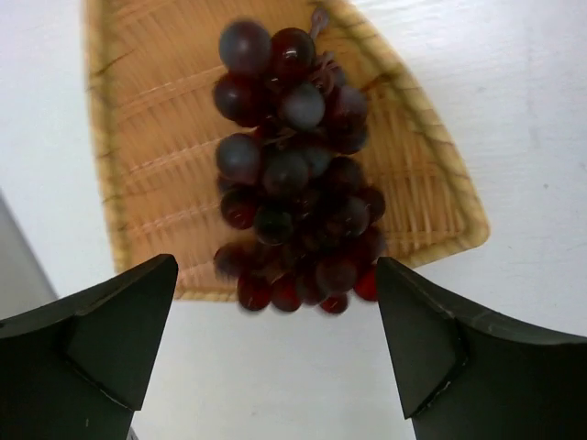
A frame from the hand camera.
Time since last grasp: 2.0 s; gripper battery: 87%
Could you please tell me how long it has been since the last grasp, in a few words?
2.0 s
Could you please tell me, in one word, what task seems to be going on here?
Grasping
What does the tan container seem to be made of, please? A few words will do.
Woven wicker or bamboo strips
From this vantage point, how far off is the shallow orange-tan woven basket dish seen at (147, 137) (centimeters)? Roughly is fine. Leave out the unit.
22
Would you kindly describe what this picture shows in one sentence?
A bunch of dark red grapes lies on a tan woven basket on a white surface, with two black gripper fingers at the bottom of the view.
